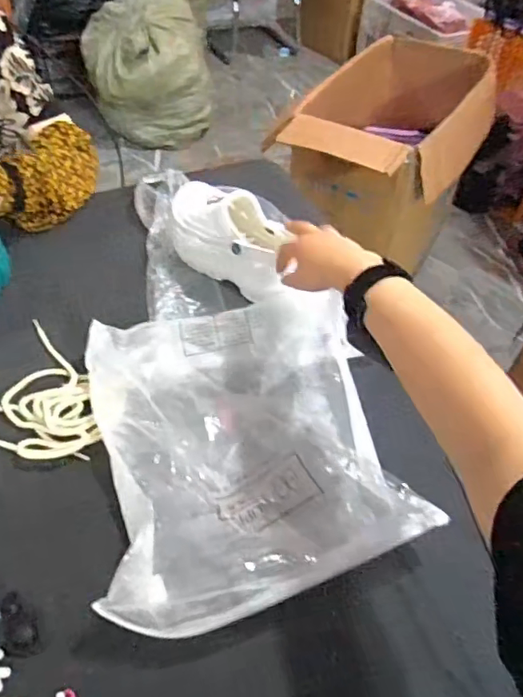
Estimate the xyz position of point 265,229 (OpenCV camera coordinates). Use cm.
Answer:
(0.6, -16.2, 72.0)

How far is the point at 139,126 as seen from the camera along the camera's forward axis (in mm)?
2303

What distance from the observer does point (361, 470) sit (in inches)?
21.53

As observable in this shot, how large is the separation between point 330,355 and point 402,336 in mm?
222

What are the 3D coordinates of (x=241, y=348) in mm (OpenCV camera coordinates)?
(-24, 0, 620)

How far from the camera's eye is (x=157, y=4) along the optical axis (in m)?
2.329

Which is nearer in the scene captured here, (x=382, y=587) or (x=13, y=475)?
(x=382, y=587)

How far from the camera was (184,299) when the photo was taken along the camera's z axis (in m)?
0.714

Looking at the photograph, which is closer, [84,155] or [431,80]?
[84,155]

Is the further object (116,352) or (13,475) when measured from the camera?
(116,352)

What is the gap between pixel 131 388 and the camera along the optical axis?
0.599 m

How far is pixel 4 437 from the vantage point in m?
0.576

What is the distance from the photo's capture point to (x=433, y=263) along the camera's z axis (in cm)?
198.1

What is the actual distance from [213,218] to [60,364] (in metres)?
0.264

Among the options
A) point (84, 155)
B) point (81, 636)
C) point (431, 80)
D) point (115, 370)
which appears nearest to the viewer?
point (81, 636)

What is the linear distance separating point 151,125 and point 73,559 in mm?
2169

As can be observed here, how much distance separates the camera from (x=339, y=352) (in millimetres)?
635

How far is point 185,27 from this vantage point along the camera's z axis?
2326 mm

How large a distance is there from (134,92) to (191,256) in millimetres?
1776

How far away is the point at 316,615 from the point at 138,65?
2.244 meters

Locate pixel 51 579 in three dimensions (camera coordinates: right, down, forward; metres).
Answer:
(-0.190, 0.209, 0.481)

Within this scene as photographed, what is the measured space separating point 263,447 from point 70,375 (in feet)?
0.797

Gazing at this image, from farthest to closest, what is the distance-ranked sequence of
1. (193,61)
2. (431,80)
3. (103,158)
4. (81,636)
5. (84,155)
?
(103,158) > (193,61) > (431,80) > (84,155) > (81,636)
